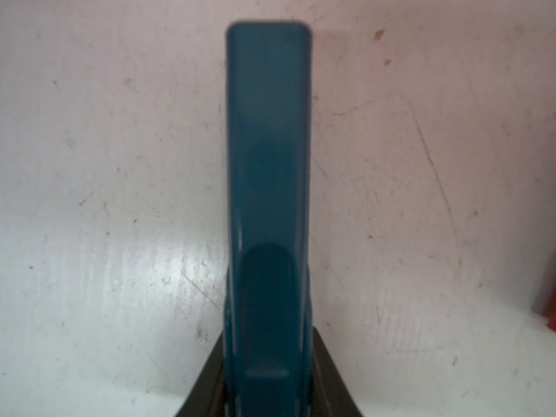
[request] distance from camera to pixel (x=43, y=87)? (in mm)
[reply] 89 millimetres
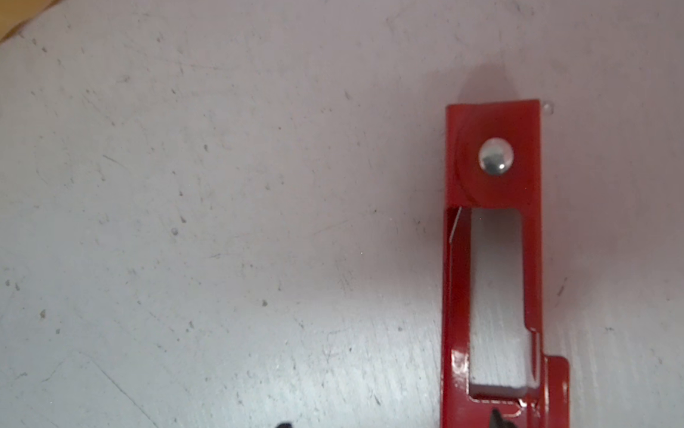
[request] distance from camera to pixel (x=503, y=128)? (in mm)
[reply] 110 millimetres
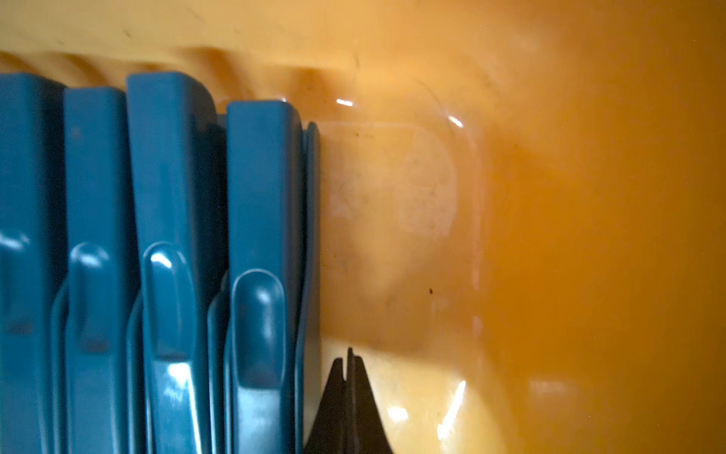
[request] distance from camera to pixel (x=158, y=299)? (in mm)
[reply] 79 millimetres
